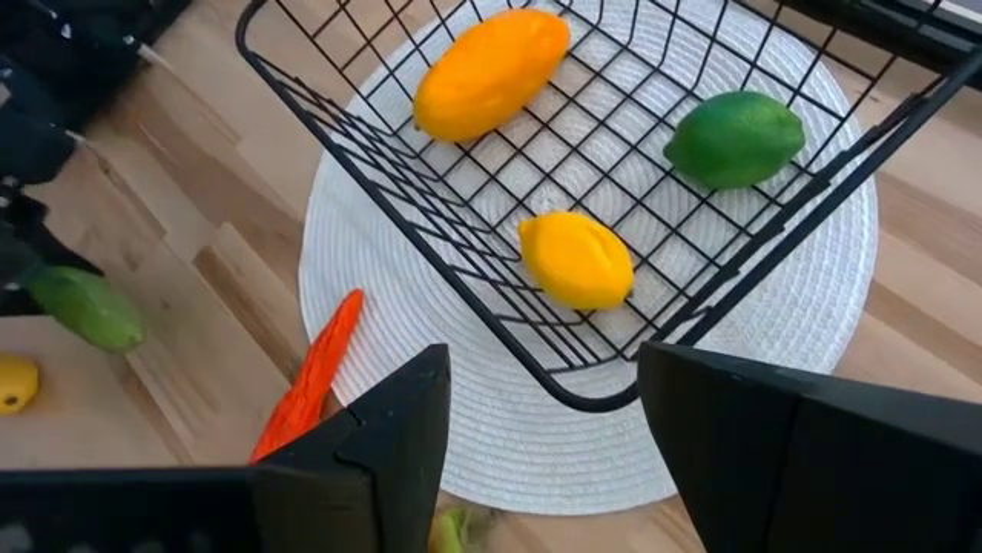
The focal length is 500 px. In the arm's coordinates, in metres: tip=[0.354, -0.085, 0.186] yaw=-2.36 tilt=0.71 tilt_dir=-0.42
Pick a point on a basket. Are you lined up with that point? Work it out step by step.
Basket: pixel (462, 201)
Spot straight below the gripper: (590, 389)
Gap right in the image ~ -0.095 m
Gap up in the image ~ 0.137 m
Image right, in the arm's axes = (cos(yaw), sin(yaw)) = (cos(-2.36), sin(-2.36)) = (-0.710, -0.704)
Image up, in the arm's axes = (-sin(yaw), cos(yaw)) = (0.704, -0.710)
Move = gap right * image right + gap up * image up = -0.095 * (-0.710, -0.704) + 0.137 * (0.704, -0.710) = (0.164, -0.030) m
Target = tip + move = (0.354, -0.085) + (0.164, -0.030) = (0.518, -0.115) m
Length of the move = sqrt(0.164**2 + (-0.030)**2) = 0.167 m
Lined up (within 0.02 m)? 0.167 >= 0.02, so no
